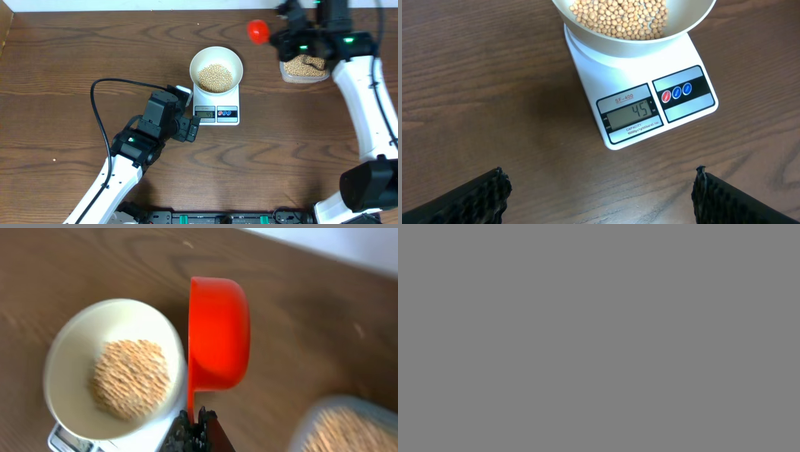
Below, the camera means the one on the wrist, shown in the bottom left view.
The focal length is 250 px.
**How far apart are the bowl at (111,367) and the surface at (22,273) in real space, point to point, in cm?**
34.0 cm

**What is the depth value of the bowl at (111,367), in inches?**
13.3 in

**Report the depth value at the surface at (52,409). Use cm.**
26.9 cm

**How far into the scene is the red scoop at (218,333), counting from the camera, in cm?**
10.1 cm

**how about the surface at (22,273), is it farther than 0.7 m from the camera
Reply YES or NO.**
NO

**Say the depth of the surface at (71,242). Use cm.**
49.9 cm

